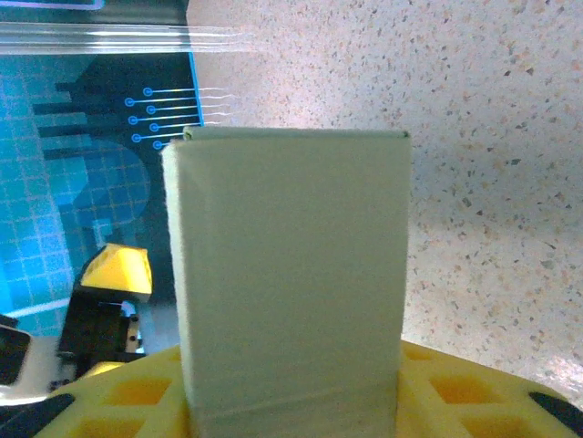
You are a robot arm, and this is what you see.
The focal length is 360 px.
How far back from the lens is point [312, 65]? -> That's 26.0 centimeters.
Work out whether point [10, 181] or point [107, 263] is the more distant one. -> Point [10, 181] is more distant.
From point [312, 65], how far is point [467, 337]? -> Somewhere around 20.4 centimeters.
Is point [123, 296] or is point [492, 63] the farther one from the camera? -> Point [123, 296] is farther.
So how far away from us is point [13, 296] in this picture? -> 67.8 centimeters from the camera.
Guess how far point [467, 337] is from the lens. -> Estimated at 17.0 centimeters.
